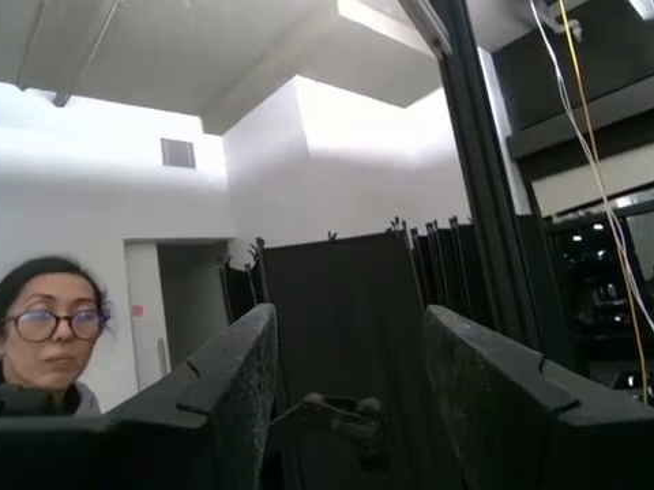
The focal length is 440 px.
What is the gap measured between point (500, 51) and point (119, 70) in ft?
9.097

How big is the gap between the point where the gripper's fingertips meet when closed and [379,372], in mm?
2256

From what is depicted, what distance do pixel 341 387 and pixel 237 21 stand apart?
7.328 feet

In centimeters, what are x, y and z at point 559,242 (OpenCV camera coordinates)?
(166.4, -1.4, 319.1)

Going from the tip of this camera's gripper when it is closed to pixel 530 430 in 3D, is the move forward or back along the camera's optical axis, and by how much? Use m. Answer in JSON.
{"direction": "back", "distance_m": 0.046}

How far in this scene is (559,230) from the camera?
125.55 inches

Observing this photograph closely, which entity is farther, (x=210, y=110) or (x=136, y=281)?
(x=210, y=110)

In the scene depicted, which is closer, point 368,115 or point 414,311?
point 414,311

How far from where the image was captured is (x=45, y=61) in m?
2.676

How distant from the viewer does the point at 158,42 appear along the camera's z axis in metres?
2.751

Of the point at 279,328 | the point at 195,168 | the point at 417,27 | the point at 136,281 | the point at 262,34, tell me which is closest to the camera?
the point at 417,27

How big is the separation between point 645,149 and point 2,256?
13.434 ft

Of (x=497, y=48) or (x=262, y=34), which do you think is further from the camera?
(x=497, y=48)

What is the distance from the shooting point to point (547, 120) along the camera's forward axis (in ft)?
10.171

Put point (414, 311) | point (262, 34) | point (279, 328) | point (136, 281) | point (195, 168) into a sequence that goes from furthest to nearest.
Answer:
point (195, 168)
point (136, 281)
point (262, 34)
point (414, 311)
point (279, 328)

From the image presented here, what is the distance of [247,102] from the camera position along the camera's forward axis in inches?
133.75

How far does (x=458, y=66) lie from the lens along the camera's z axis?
484mm

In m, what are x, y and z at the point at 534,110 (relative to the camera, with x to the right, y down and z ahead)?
(1.489, -0.962, 3.185)

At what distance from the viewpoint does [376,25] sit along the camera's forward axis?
2.799 metres

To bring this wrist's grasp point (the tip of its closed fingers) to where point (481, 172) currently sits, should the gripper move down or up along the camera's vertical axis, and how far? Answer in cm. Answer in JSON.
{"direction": "up", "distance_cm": 9.5}

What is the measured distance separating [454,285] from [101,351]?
7.597 ft

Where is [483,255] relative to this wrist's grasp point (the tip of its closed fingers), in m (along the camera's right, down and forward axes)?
(0.158, -0.007, 0.363)

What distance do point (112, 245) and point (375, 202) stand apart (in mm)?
1906

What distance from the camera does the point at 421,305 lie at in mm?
2430

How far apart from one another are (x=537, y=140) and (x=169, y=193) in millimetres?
2758

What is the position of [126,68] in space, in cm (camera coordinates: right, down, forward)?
(-136.1, -119.4, 292.8)

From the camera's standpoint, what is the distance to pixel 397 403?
2.251 meters
